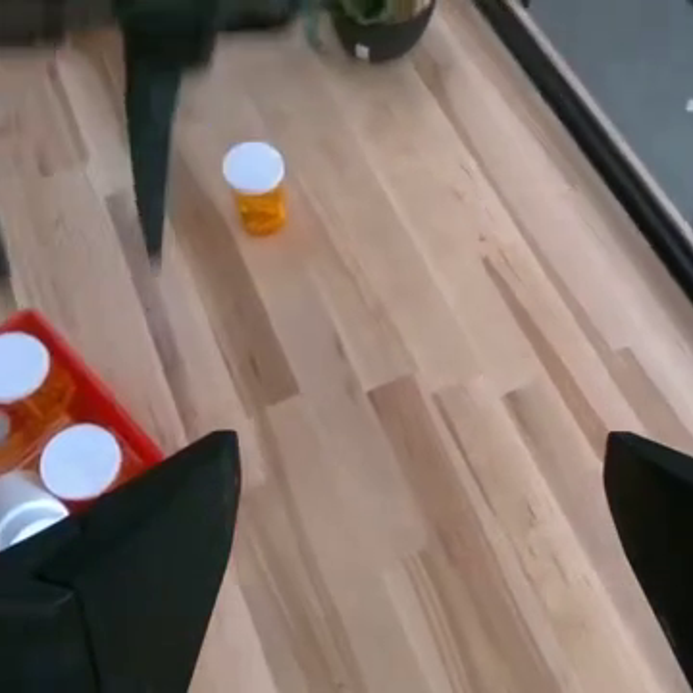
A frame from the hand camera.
The basket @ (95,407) sits 34.8 centimetres from the gripper's fingertips.
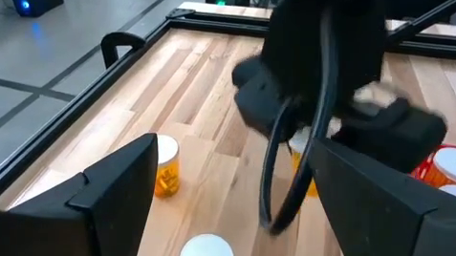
The unlabeled orange pill bottle @ (166,177) sits 26.9 centimetres from the gripper's fingertips.
